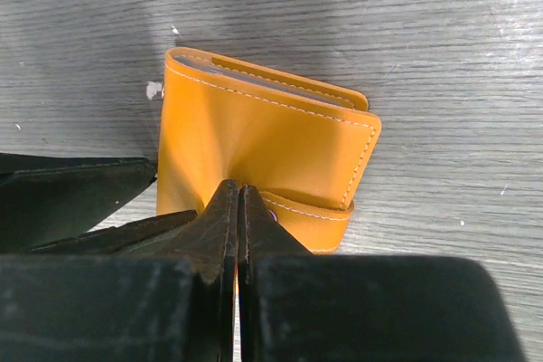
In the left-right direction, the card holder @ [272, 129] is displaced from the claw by 1.2cm to the right.
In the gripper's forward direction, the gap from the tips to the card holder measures 0.7cm.
